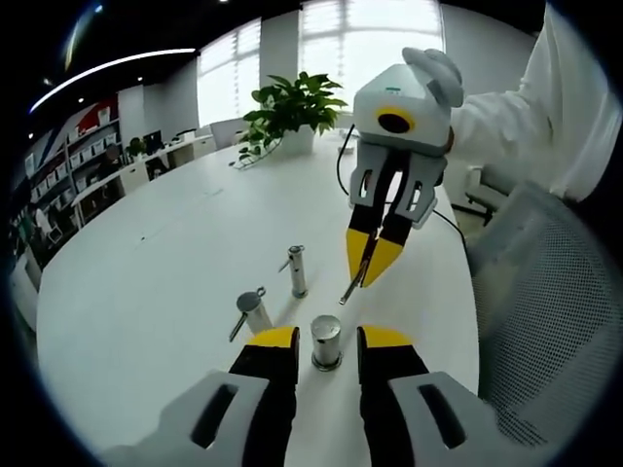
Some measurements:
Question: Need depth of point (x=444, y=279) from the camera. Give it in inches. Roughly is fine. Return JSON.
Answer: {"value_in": 9}

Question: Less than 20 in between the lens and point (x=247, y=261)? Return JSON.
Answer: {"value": true}

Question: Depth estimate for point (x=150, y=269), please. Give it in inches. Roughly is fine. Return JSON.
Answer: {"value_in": 10}

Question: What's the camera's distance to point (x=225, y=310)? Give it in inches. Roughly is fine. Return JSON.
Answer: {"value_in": 8}

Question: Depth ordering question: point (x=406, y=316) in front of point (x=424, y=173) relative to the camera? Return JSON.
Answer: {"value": false}

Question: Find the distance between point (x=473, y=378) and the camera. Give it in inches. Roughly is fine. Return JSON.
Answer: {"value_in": 5}

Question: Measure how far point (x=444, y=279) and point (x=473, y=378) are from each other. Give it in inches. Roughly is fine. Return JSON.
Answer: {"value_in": 6}

